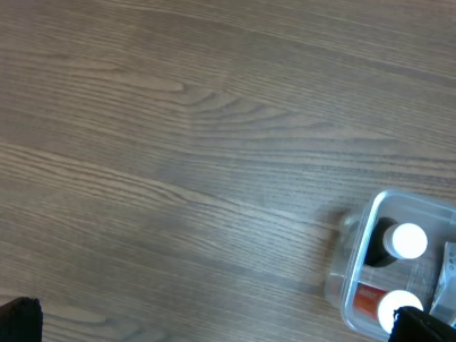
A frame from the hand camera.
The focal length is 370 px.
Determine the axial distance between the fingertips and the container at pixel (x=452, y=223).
Around 11.6 in forward.
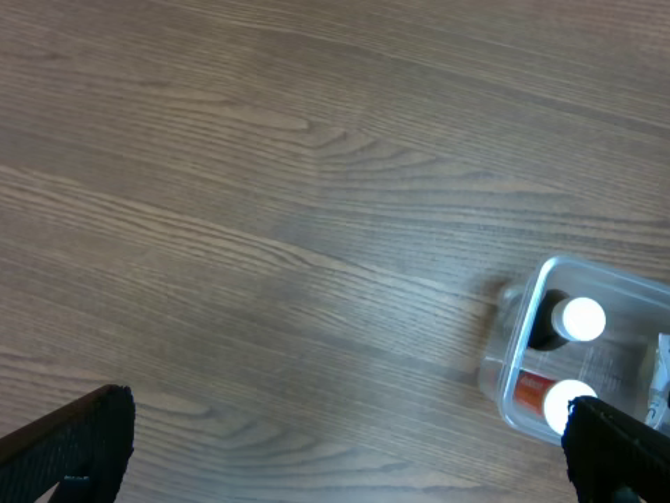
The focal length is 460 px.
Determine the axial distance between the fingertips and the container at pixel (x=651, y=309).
Around 11.4 in forward.
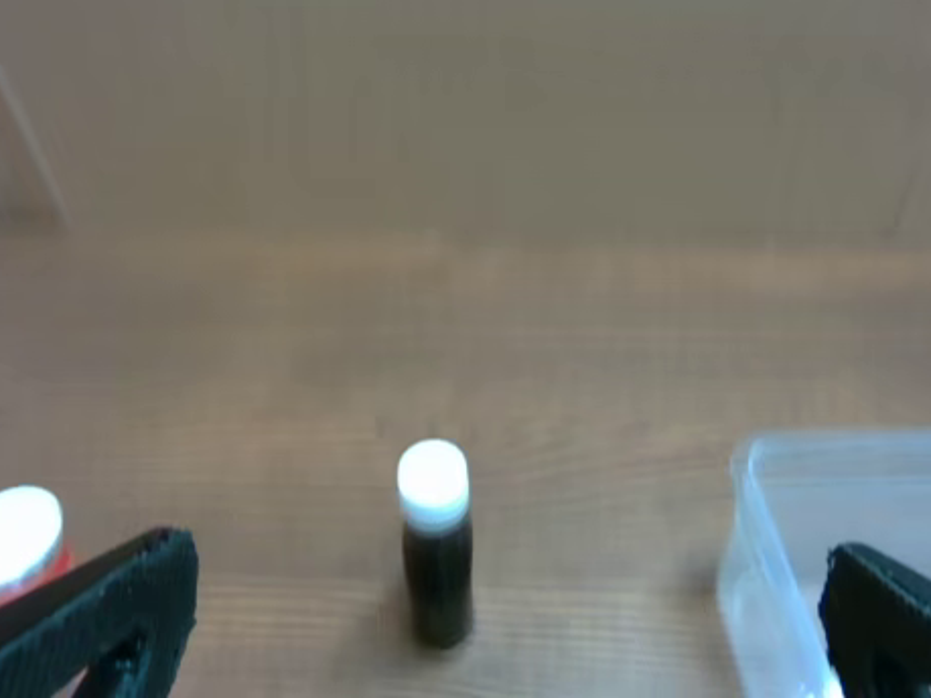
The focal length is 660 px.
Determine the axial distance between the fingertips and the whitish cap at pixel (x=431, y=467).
Around 6.2 in forward.
